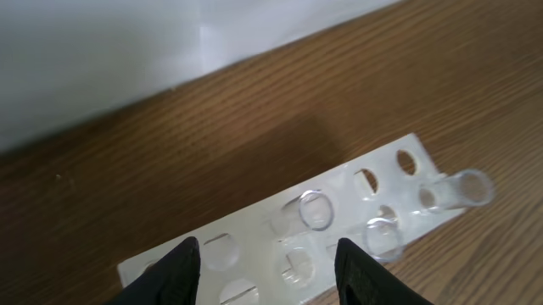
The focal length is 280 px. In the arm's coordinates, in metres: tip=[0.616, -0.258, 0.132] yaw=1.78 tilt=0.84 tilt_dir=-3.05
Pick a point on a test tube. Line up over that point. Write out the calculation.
Test tube: at (304, 215)
Spot straight below the gripper: (255, 255)
Offset right in the image ≈ 0.025 m
Offset up in the image ≈ 0.021 m
Image right, in the arm's axes = (cos(yaw), sin(yaw)) = (cos(1.78), sin(1.78)) = (-0.208, 0.978)
Image up, in the arm's axes = (-sin(yaw), cos(yaw)) = (-0.978, -0.208)
Move = offset right × image right + offset up × image up = 0.025 × (-0.208, 0.978) + 0.021 × (-0.978, -0.208) = (-0.026, 0.020) m
Target = tip + move = (0.616, -0.258) + (-0.026, 0.020) = (0.590, -0.238) m
Distance to move = √((-0.026)² + 0.020²) = 0.033 m
Lined up before the move (within 0.02 m)? 0.033 ≥ 0.02, so no
